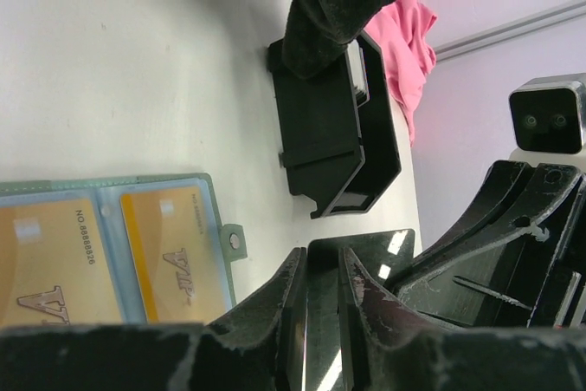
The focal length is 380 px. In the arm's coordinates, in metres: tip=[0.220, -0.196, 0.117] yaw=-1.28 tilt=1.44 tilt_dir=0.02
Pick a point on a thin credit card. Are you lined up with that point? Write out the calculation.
Thin credit card: at (183, 283)
Spot straight below the gripper: (150, 281)
Gap right in the image ≈ 0.020 m
Gap up in the image ≈ 0.002 m
Image right, in the arm's axes = (cos(yaw), sin(yaw)) = (cos(-1.28), sin(-1.28)) = (0.287, -0.958)
Image up, in the arm's axes = (-sin(yaw), cos(yaw)) = (0.958, 0.287)
Move = gap right × image right + gap up × image up = 0.020 × (0.287, -0.958) + 0.002 × (0.958, 0.287) = (0.008, -0.019) m
Target = tip + move = (0.220, -0.196) + (0.008, -0.019) = (0.228, -0.215) m
Distance to move = √(0.008² + (-0.019)²) = 0.021 m
Lined up (within 0.02 m)? 0.021 ≥ 0.02, so no
